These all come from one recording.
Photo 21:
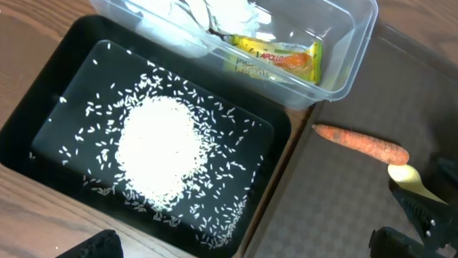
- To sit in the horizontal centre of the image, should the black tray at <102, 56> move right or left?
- right
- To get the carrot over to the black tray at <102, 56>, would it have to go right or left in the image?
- left
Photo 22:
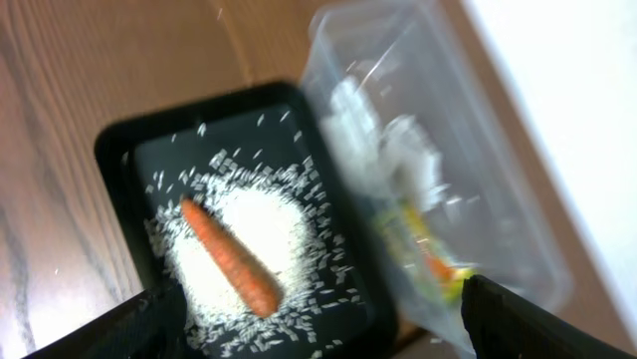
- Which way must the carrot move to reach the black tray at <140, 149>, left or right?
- left
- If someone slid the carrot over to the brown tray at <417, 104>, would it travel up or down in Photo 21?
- up
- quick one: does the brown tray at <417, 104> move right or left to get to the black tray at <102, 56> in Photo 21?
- left
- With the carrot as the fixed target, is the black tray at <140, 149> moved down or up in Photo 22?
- down
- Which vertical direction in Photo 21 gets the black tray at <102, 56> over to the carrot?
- down
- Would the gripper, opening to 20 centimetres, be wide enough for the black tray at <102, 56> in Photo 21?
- no
